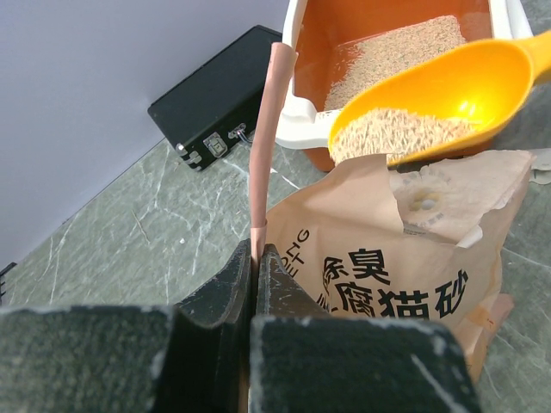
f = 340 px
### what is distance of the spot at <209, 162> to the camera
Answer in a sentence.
The range from the camera to the spot at <209, 162> is 0.595 meters.

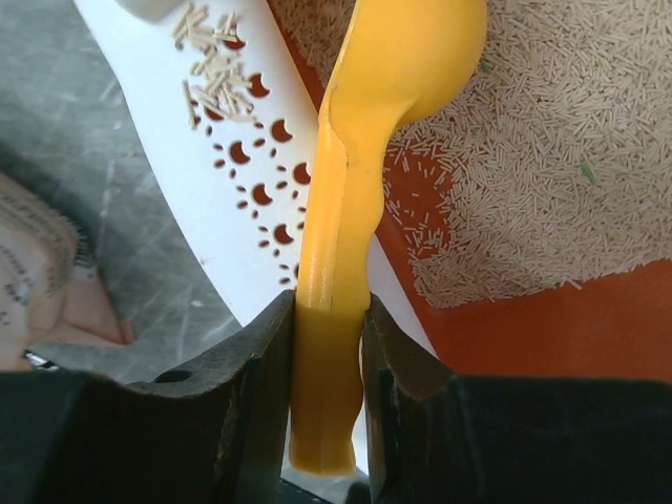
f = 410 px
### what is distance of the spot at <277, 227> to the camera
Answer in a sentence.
The range from the camera to the spot at <277, 227> is 0.149 meters.

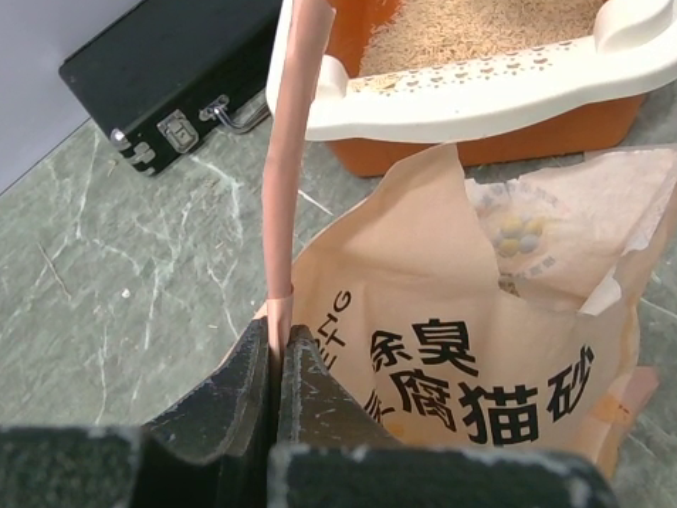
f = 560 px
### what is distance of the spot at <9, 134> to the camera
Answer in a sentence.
The range from the camera to the spot at <9, 134> is 0.648 meters.

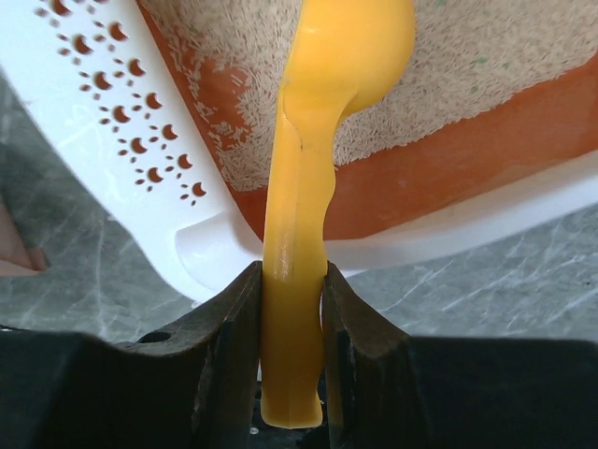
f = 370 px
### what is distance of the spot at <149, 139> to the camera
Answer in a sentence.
The range from the camera to the spot at <149, 139> is 0.180 meters.

